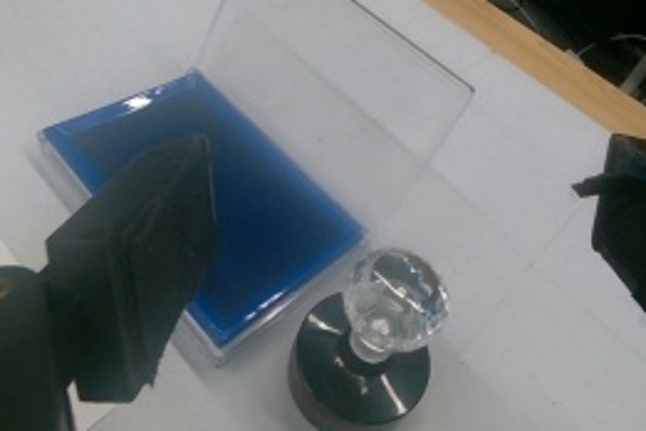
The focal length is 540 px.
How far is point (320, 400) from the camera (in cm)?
19.0
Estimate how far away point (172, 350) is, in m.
0.21
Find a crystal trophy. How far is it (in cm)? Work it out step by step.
Location: (357, 367)
Edge pixels: (327, 301), (421, 395)
Span in pixels = √((421 − 327)² + (395 − 301)²) = 133 px
Real span ≈ 4.9 cm
Distance = focal length × real span ÷ span in pixels = 540 × 4.9 ÷ 133 = 19.9 cm
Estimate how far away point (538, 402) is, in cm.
23.2
